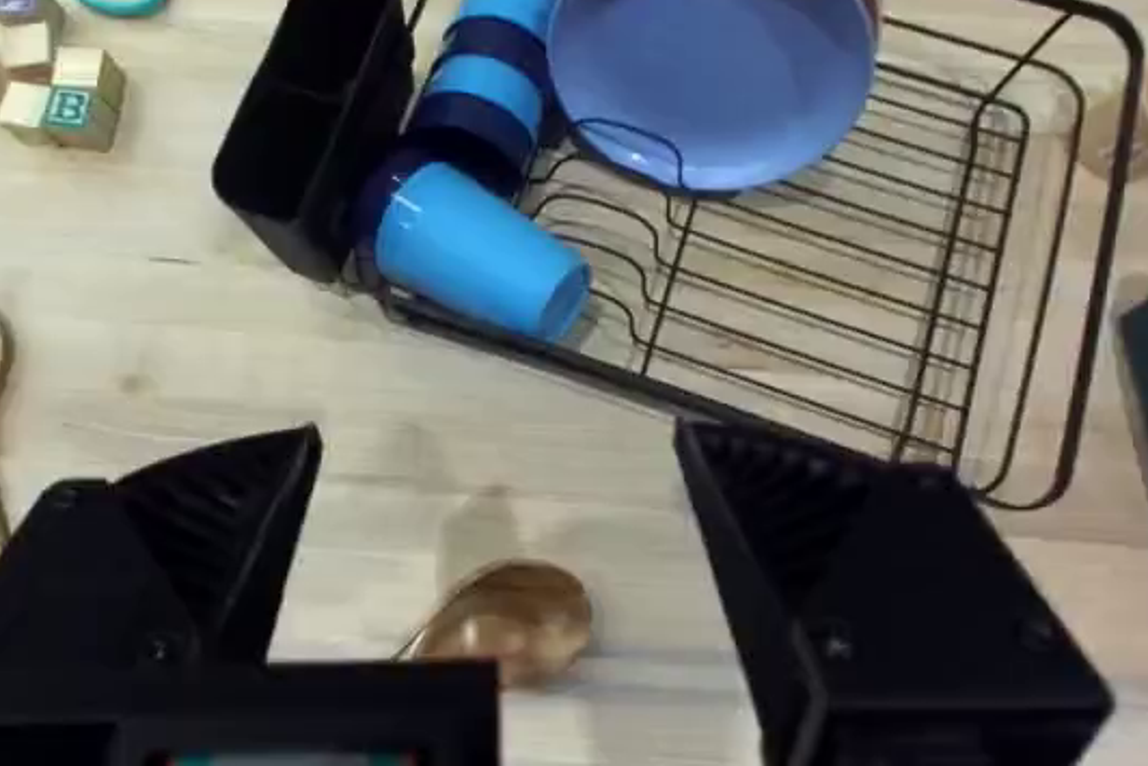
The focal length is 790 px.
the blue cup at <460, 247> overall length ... 13 cm
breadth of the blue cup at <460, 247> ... 6 cm
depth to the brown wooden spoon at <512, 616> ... 44 cm
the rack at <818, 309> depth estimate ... 51 cm
